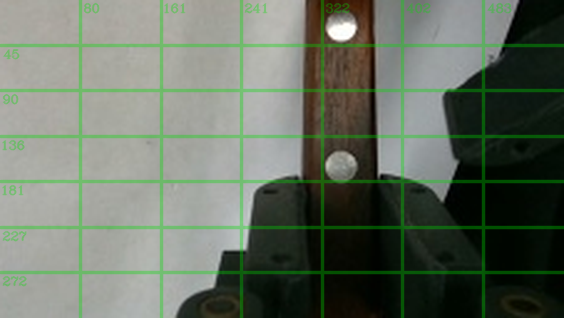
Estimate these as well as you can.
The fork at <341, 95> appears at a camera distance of 3.5 inches.
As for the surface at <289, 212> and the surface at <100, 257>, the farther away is the surface at <100, 257>.
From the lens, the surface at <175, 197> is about 5.9 inches away.
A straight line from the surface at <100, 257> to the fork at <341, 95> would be 3.5 inches long.
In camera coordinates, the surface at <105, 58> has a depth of 5.8 inches.
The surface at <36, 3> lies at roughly 5.7 inches from the camera.
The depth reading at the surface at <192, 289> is 6.0 inches.
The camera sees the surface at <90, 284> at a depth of 5.8 inches.
